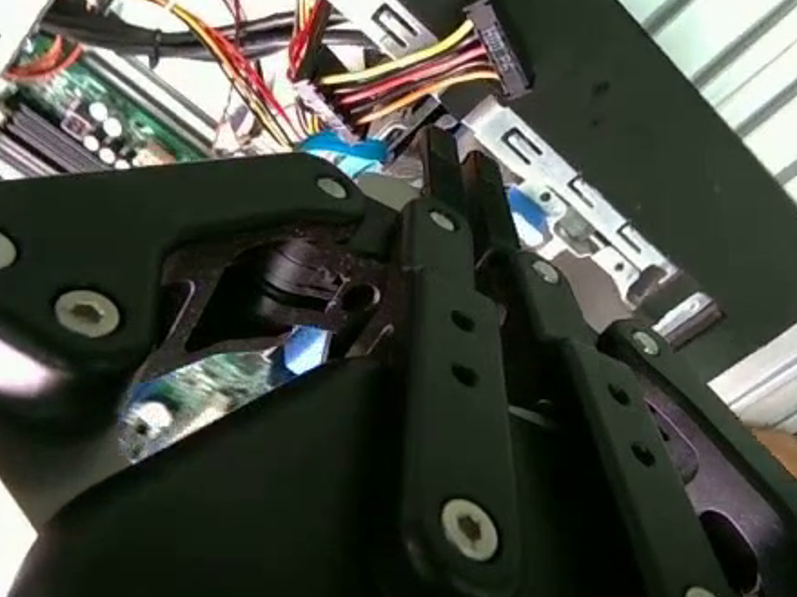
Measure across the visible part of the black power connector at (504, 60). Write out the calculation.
Physical span ≈ 2.4 cm
Endpoints: (476, 0), (521, 95)
Span in pixels = √((521 - 476)² + (95 - 0)²) = 105 px
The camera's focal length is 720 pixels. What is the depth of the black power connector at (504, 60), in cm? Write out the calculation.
Depth = focal length · physical span / span in pixels = 720 · 2.4 / 105 = 16.5 cm
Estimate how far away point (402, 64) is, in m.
0.173
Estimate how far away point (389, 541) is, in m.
0.063
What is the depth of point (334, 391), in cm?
8.3
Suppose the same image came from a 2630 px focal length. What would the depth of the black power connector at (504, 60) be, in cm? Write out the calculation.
Depth = focal length · physical span / span in pixels = 2630 · 2.4 / 105 = 60.1 cm
